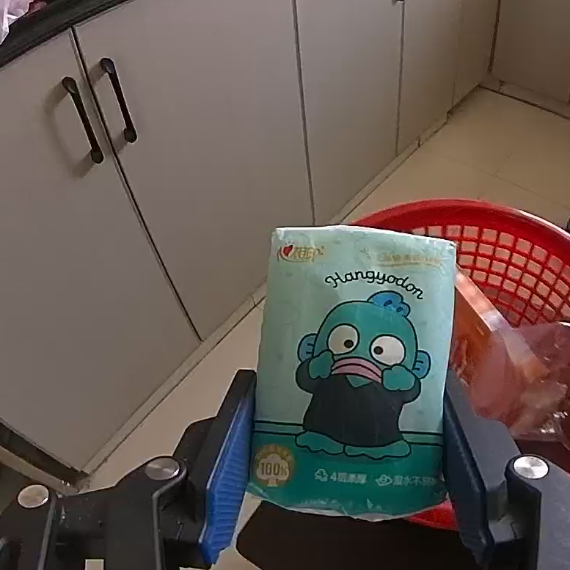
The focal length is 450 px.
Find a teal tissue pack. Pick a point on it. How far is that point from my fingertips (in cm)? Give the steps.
Where the fingertips would meet: at (345, 382), depth ≈ 13.1 cm
Teal tissue pack: at (355, 337), depth ≈ 10.8 cm
Ahead = object depth - fingertip depth = 10.8 - 13.1 = -2.3 cm
Right of the fingertips ≈ 0.2 cm
Down from the fingertips ≈ -1.7 cm
Distance = sqrt(ahead^2 + right^2 + down^2) = sqrt((-2.3)^2 + 0.2^2 + (-1.7)^2) = 2.9 cm
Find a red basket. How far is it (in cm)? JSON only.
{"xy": [538, 274], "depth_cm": 29.2}
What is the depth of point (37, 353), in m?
0.551
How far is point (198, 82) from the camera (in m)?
0.607
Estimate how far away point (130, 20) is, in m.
0.461
